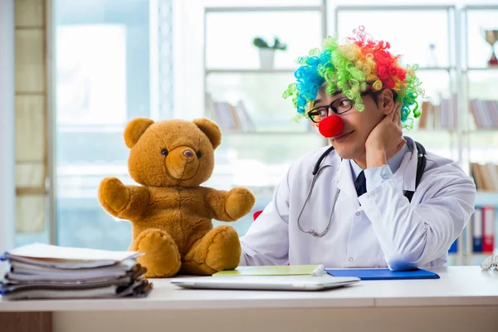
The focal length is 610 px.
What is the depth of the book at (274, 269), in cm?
136.3
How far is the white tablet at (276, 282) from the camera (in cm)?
118.1
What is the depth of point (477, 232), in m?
3.934
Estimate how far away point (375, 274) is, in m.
1.394
